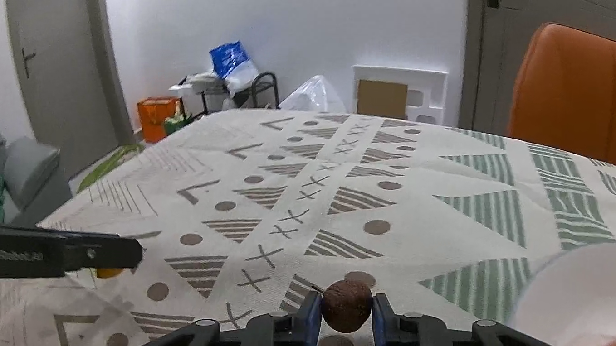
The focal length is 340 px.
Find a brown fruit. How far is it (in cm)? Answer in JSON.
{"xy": [346, 306], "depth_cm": 13.0}
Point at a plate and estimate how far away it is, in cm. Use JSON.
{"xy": [579, 281], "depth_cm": 15.4}
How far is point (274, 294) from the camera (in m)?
0.20
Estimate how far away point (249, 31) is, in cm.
164.9
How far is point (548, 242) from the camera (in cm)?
21.9
